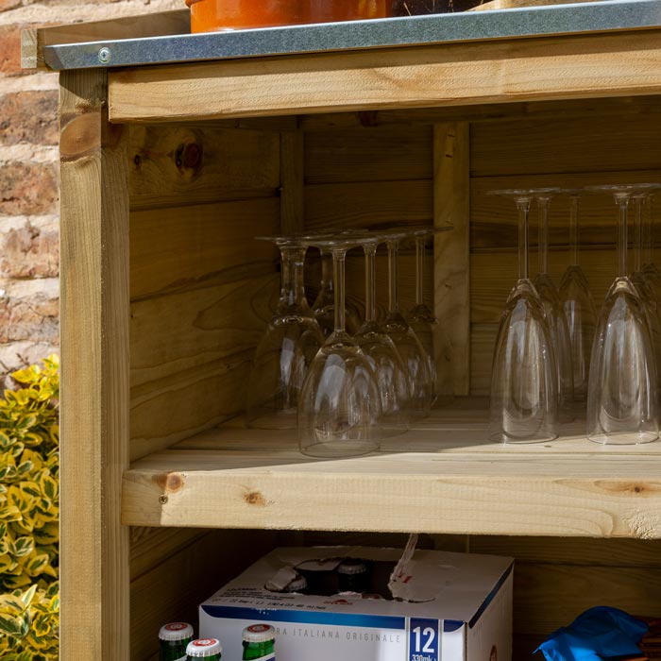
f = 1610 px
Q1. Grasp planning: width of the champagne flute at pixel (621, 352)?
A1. 0.05 m.

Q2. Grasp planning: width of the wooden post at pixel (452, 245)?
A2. 0.03 m.

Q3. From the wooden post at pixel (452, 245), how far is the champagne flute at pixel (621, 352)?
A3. 0.30 m.

